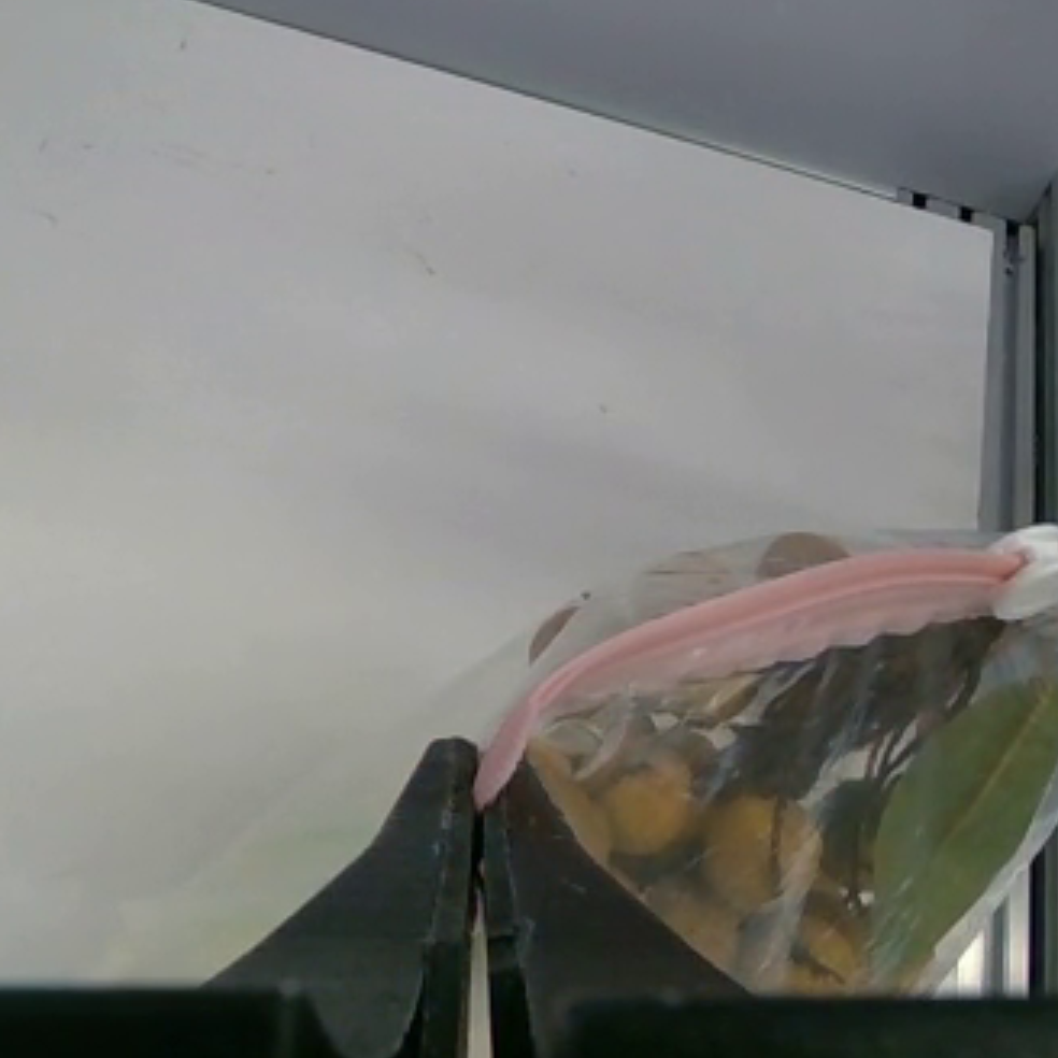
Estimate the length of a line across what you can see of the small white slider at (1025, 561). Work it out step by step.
True span ≈ 1.3 cm
Endpoints: (1011, 533), (1047, 605)
Apparent span = √((1047 − 1011)² + (605 − 533)²) = 80 px
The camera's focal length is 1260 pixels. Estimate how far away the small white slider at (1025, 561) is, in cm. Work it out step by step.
Distance from the camera = focal length × true span / apparent span = 1260 × 1.3 / 80 = 20.5 cm
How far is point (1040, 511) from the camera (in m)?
0.611
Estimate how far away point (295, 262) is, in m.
0.634
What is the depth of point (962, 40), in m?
0.736
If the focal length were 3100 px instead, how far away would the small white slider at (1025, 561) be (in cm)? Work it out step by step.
Distance from the camera = focal length × true span / apparent span = 3100 × 1.3 / 80 = 50.4 cm
